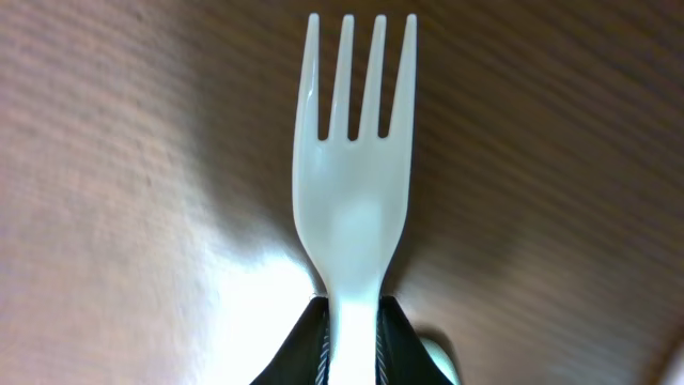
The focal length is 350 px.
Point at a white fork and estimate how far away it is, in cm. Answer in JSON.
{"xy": [350, 174], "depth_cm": 7.9}
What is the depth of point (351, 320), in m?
0.094
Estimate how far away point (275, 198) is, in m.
0.088
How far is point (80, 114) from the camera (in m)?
0.078
